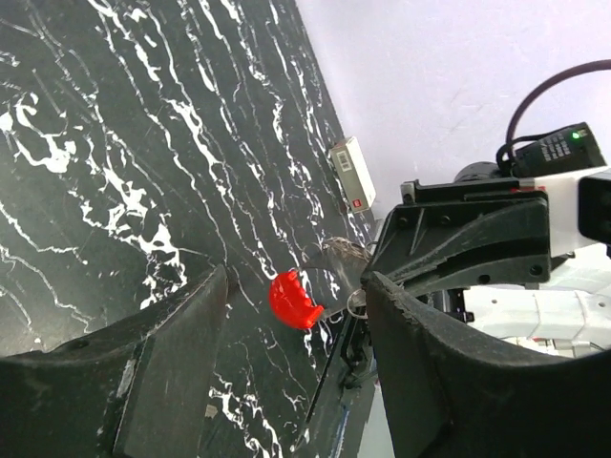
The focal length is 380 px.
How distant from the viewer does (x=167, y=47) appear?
314 mm

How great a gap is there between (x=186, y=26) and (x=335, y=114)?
1.205 feet

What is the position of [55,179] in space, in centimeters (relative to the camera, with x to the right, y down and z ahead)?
(-13.8, -2.9, 21.0)

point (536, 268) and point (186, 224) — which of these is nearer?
point (536, 268)

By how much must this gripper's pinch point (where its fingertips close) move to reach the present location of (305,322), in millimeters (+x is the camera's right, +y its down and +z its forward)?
(7, 40, 92)

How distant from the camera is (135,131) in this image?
26.7cm

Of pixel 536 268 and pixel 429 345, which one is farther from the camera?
pixel 536 268

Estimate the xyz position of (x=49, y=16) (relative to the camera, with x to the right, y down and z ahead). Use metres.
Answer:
(-0.153, -0.132, 0.227)

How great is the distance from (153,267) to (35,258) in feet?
0.24

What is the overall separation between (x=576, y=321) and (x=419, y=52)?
465 mm

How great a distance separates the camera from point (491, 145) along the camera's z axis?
2.149 feet

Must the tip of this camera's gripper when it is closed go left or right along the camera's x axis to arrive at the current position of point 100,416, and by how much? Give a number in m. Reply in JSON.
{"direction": "left", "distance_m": 0.030}

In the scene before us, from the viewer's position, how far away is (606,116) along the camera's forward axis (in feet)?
1.90

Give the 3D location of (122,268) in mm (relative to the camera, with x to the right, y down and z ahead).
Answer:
(-111, 23, 236)

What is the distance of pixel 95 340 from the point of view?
7.7cm

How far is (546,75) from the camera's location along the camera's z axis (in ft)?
1.91

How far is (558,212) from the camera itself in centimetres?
24.1

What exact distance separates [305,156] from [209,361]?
42.6cm

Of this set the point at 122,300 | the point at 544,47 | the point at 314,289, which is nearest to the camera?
the point at 122,300

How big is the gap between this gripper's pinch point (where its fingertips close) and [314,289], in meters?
0.32

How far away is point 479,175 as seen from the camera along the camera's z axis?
0.31 m

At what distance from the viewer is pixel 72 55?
0.23 metres

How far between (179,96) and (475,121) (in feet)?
1.74

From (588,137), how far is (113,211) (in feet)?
1.12

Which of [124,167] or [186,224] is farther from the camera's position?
[186,224]

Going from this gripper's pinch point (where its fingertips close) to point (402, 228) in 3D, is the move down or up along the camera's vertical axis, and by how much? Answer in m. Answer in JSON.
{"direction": "up", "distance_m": 0.021}

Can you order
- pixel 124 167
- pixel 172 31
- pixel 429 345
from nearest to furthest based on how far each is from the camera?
pixel 429 345 < pixel 124 167 < pixel 172 31
